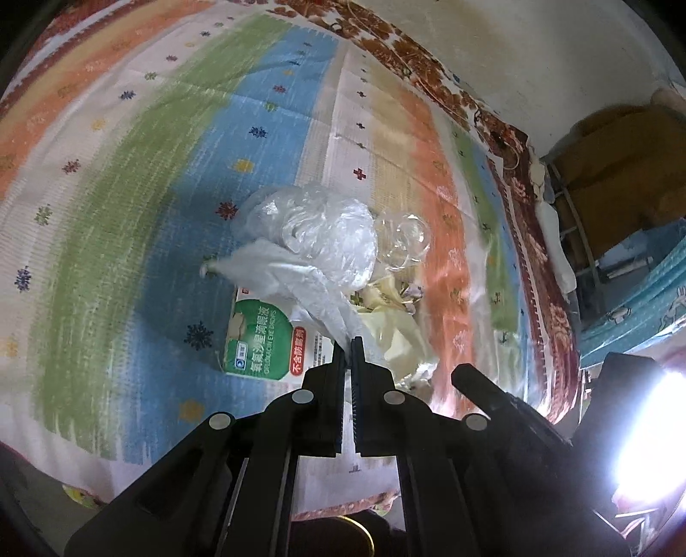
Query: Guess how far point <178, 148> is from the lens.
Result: Around 20.1 cm.
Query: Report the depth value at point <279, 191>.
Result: Around 19.8 cm.
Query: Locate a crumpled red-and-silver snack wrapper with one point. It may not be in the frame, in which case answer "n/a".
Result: n/a
